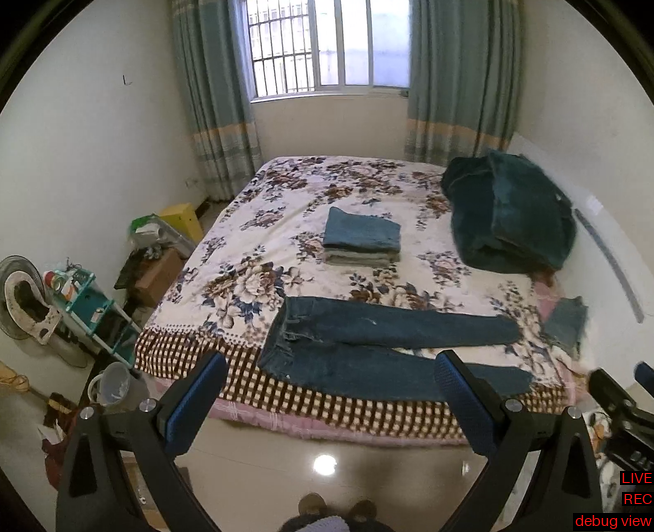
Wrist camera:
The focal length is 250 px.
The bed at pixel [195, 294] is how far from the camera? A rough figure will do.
93 cm
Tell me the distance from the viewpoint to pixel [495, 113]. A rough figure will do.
133 cm
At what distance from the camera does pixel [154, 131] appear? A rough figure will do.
142 cm
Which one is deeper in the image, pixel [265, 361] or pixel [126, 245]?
pixel [126, 245]
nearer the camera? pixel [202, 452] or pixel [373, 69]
pixel [202, 452]
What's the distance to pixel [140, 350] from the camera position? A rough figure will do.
76 cm
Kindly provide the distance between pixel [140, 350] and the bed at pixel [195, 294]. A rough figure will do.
35 cm
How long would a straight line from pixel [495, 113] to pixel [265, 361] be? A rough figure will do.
217 cm
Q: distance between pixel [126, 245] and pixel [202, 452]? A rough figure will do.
145 cm
